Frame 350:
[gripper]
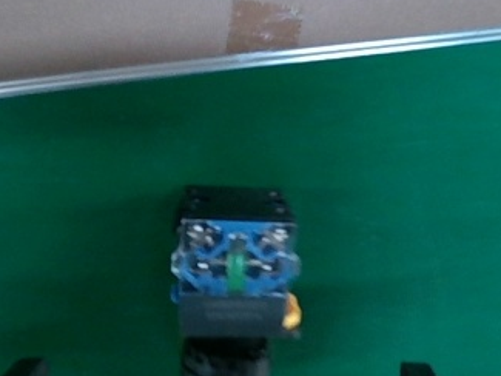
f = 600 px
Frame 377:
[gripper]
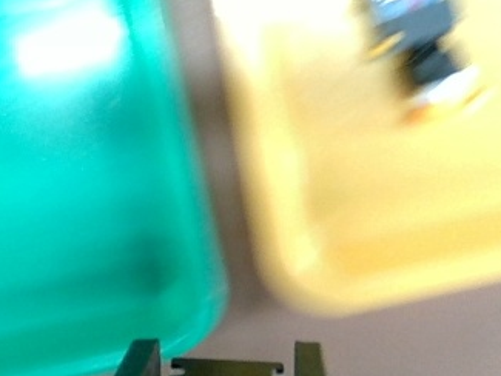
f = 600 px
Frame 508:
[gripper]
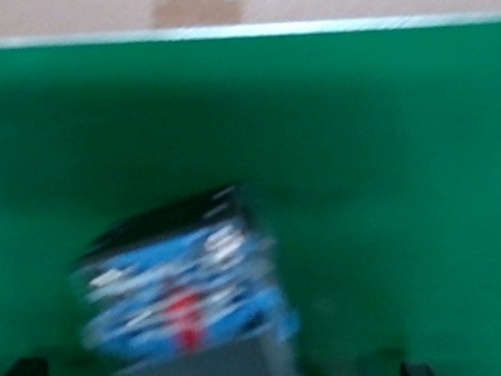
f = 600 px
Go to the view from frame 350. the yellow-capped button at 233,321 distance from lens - 169 millimetres
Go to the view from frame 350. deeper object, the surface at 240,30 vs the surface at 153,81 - The surface at 240,30
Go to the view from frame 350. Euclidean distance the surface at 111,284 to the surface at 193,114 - 63 millimetres
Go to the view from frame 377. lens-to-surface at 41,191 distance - 283 millimetres
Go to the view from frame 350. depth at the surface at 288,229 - 165 millimetres
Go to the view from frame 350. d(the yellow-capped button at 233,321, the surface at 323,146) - 61 millimetres
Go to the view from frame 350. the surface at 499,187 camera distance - 198 millimetres
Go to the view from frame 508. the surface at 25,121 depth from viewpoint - 136 millimetres
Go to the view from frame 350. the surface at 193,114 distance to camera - 182 millimetres
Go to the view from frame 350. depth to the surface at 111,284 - 199 millimetres
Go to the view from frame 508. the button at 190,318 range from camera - 128 millimetres
